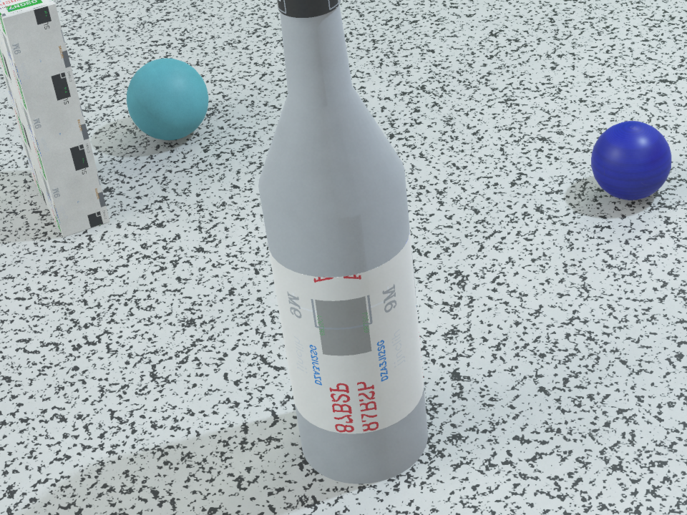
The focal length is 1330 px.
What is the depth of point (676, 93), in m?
1.08
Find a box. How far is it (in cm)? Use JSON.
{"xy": [50, 114], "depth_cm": 94.4}
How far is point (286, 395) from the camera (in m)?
0.83
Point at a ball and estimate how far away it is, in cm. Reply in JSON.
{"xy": [631, 160], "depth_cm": 92.7}
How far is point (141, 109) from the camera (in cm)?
106.3
